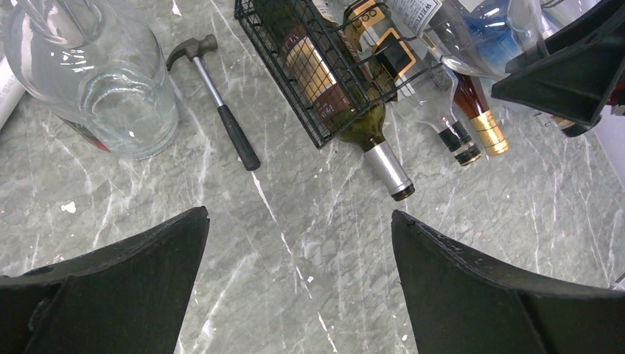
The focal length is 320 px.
- Give me the range from the camera to the dark bottle at (x=469, y=97). (in millimeters)
- Close to 434 millimeters.
- how far is the hammer in front of gripper along the direction its pointing
(in millimeters)
- I'd say 261 millimeters.
- does the tool need to go right to center on the hammer
- no
- How long is a straight line from the fingertips to the wine rack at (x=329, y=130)? (in millimeters)
- It's 233 millimeters.
